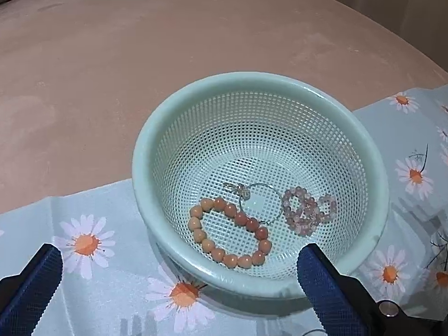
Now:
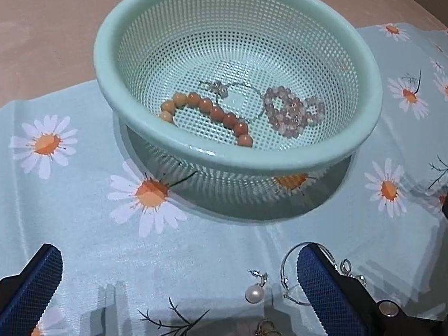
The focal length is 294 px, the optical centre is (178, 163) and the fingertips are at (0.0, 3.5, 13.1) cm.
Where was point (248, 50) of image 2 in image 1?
[267, 145]
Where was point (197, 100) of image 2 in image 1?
[222, 205]
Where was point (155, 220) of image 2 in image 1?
[188, 318]
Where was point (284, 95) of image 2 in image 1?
[300, 195]
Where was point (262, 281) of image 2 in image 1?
out of view
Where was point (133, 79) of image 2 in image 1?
[164, 186]
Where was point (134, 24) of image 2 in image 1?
[165, 136]
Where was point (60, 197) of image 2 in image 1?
[103, 297]
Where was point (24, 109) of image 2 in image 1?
[60, 206]
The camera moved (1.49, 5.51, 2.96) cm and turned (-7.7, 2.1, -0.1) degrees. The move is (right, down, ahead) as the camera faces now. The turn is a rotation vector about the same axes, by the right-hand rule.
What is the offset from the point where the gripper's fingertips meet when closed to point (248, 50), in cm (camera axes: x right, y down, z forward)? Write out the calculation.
In image 1: (267, 145)
Lens distortion: too large to triangulate
Depth by eye ≈ 27.9 cm
Right of the camera ≈ 7.2 cm
Down from the camera ≈ -11.6 cm
From the fingertips = (right, down, depth) − fingertips = (7.2, -11.6, 27.9) − (0.0, 3.5, 13.1) = (7.2, -15.1, 14.8) cm
Is that point where the fingertips would close? no
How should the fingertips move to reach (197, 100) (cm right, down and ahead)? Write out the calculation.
In image 1: (222, 205)
Lens distortion: small
Without the rotation = (222, 205) rotated by (7.7, -2.1, 0.1) degrees = (211, 165)
Shift in y = 165 − 100 = 65 px
Pixels from centre = 165 − 163 = 2 px
Depth = (focal length × move down − pixels from centre × move ahead) ÷ shift = (294 × 5.51 − 2 × 2.96) ÷ 65 = (1619.94 − 5.92) ÷ 65 = 1614.02 ÷ 65 = 24.8 cm
Right of the camera ≈ 1.6 cm
Down from the camera ≈ -5.5 cm
From the fingertips = (right, down, depth) − fingertips = (1.6, -5.5, 24.8) − (0.0, 3.5, 13.1) = (1.6, -9.0, 11.7) cm
Is that point where the fingertips would close? no
